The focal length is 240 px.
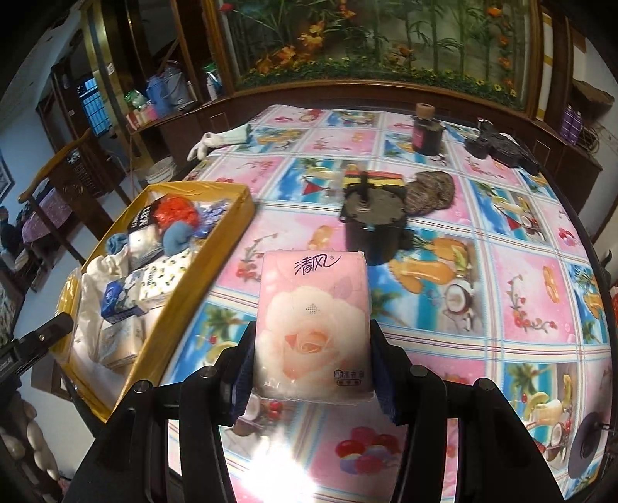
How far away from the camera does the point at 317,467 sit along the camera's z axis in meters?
0.13

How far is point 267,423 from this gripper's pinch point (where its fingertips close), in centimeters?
9.5

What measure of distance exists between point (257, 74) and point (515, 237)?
1.48 meters

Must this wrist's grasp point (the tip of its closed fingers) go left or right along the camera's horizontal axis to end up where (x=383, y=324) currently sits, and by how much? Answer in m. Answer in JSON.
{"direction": "right", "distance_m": 0.059}

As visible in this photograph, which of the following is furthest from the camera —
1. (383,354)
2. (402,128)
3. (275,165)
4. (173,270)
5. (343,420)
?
(402,128)

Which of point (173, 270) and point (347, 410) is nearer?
point (347, 410)

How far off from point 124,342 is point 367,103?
1.31 m

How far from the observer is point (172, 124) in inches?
46.58

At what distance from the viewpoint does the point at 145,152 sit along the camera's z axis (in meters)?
1.53

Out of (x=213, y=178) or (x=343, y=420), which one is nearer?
(x=343, y=420)

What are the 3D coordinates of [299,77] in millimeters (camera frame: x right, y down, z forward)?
(-77, -1028, 1004)

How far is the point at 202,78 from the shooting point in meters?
1.06

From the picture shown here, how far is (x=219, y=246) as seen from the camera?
9.54 inches

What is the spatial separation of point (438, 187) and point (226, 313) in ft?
0.89

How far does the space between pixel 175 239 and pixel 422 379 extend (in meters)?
0.29

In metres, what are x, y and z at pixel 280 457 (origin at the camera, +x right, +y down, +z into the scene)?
(-0.025, 0.142, 0.134)

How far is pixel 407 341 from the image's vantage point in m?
0.18

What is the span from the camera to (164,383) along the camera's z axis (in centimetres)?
17.4

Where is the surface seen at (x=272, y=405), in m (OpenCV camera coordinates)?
(-0.031, 0.109, 0.162)

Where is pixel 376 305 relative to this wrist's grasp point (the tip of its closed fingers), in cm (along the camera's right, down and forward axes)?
(5.5, -0.1, 7.6)

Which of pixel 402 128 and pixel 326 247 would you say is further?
pixel 402 128

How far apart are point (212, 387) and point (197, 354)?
153 millimetres

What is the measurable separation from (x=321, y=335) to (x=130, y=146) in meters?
2.35

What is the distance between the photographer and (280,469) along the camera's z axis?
0.13 metres

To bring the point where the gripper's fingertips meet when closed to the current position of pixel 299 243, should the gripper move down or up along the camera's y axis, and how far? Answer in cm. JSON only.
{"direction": "up", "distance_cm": 6.2}

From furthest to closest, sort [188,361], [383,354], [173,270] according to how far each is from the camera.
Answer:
[173,270], [188,361], [383,354]

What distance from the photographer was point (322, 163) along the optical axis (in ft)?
1.20
